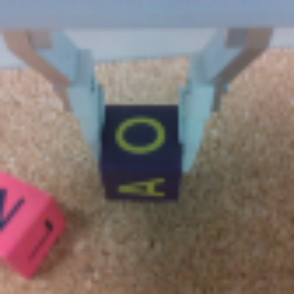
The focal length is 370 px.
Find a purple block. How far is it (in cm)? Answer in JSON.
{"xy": [141, 152], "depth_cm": 18.2}
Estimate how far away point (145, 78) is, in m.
0.28
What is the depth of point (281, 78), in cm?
27.2
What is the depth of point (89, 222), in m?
0.21
